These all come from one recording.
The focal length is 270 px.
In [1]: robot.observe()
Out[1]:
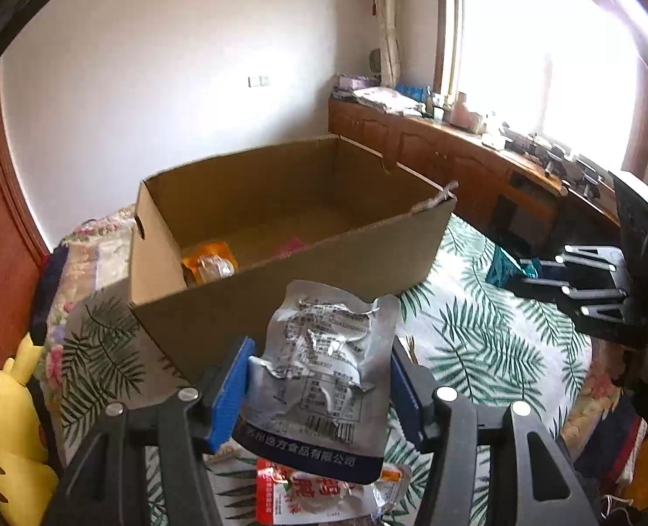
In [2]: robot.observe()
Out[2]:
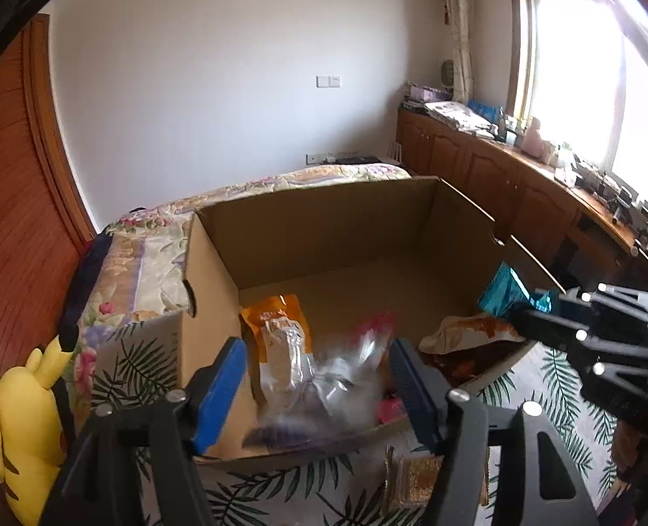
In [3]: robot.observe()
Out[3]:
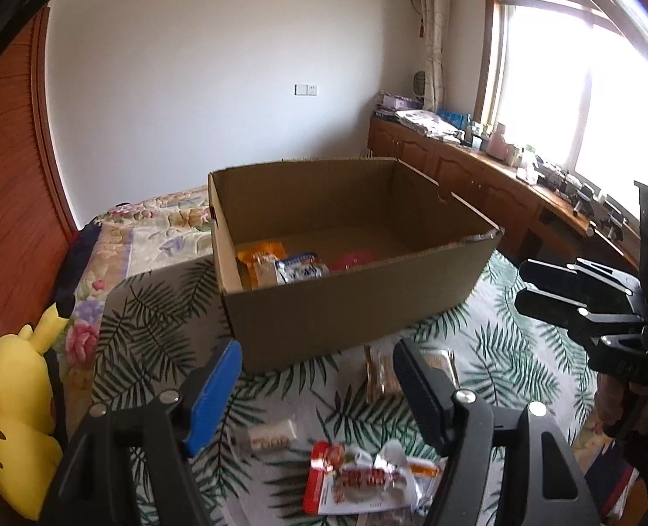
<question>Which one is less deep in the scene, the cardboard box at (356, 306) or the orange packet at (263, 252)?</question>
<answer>the cardboard box</answer>
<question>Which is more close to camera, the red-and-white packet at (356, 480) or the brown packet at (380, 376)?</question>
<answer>the red-and-white packet</answer>
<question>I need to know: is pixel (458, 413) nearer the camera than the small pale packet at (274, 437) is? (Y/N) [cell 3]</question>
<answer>Y</answer>
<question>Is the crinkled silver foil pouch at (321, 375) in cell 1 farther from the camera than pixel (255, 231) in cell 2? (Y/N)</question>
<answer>N</answer>
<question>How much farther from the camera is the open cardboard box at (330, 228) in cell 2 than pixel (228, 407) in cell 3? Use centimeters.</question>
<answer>11.0 centimetres</answer>
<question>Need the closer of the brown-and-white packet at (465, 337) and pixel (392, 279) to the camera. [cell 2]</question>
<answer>the brown-and-white packet at (465, 337)</answer>
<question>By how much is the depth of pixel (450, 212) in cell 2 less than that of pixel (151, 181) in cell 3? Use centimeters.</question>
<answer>133.1 centimetres</answer>
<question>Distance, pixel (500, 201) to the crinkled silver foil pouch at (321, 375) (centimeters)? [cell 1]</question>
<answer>141.6 centimetres</answer>
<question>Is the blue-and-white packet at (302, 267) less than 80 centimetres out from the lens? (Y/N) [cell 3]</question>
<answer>Y</answer>
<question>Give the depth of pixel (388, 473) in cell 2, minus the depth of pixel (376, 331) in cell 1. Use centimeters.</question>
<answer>5.2 centimetres</answer>
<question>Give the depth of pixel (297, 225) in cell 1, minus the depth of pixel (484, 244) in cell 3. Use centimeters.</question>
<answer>16.6 centimetres</answer>
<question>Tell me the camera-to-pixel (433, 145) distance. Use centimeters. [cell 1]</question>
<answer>135.4 centimetres</answer>
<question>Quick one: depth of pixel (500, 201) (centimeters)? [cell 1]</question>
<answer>112.6 centimetres</answer>
